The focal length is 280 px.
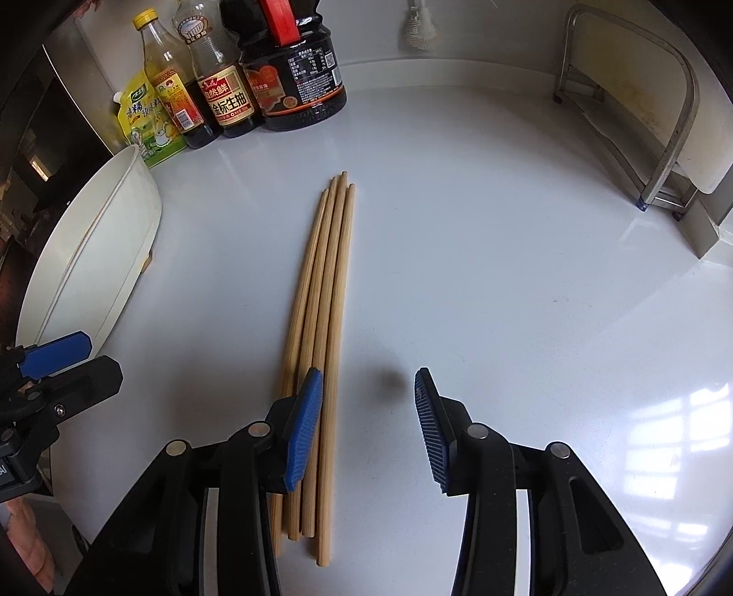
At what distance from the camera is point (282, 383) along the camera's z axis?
0.451ft

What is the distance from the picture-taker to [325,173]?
0.206 meters

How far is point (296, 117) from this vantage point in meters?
0.236

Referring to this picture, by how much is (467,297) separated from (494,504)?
0.112 meters

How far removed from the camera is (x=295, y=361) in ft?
0.465

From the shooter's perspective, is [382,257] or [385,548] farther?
[382,257]

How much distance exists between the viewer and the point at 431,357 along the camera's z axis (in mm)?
135

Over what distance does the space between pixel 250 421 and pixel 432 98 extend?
351mm

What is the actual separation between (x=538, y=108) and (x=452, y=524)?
1.322ft

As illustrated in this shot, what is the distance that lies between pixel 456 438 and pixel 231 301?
15.5 cm

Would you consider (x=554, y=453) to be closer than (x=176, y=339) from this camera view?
Yes

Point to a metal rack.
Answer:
[651, 115]

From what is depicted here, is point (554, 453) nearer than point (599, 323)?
Yes

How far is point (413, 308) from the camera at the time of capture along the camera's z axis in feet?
0.481

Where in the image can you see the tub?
(92, 257)

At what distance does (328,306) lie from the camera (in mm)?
151

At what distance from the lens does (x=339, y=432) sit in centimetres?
12.6

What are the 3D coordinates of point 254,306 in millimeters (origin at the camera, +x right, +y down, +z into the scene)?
(-69, -3, 163)

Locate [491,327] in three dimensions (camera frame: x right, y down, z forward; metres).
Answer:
(0.064, 0.008, 0.135)
